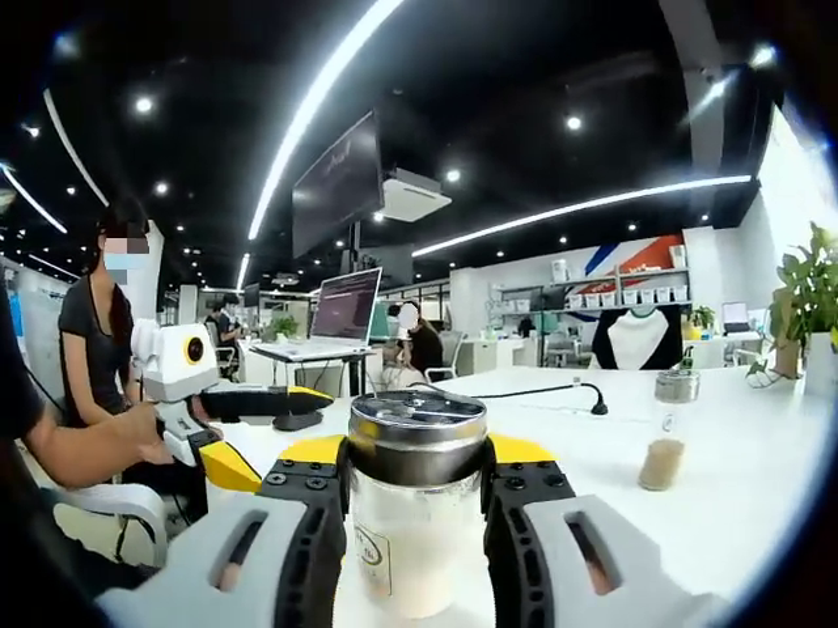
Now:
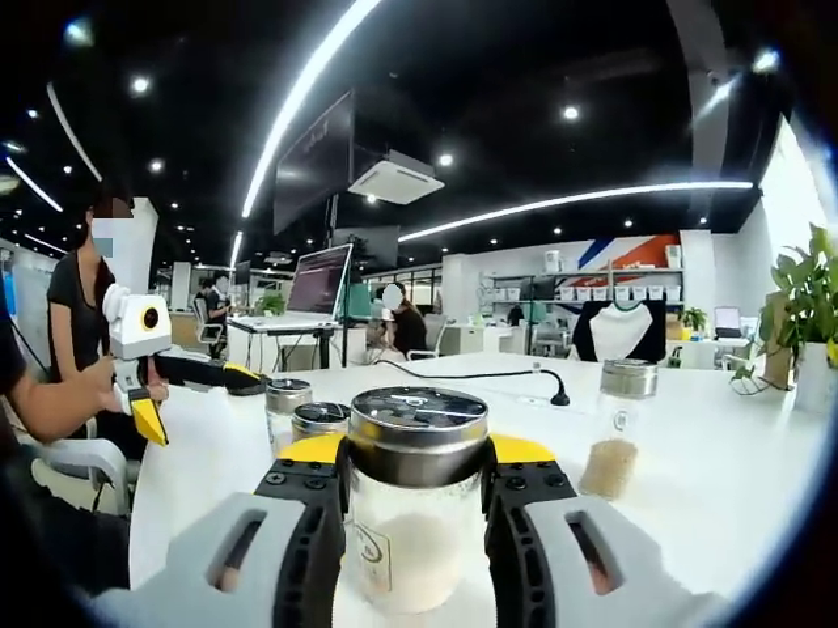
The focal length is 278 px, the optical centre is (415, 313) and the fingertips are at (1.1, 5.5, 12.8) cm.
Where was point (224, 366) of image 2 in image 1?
[288, 392]
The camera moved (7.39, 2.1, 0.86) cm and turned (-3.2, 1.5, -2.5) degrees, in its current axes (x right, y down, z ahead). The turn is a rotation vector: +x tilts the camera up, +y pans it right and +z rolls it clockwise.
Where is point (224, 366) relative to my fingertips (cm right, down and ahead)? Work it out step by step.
In image 1: (288, 392)
Lens distortion: too large to triangulate
Depth ≈ 25.1 cm
Right of the camera ≈ -21.2 cm
Down from the camera ≈ 5.9 cm
From the fingertips = (right, down, depth) - fingertips = (-21.2, 5.9, 25.1) - (1.1, 5.5, 12.8) = (-22.3, 0.4, 12.3) cm
If I closed now, would that point be between the fingertips? no
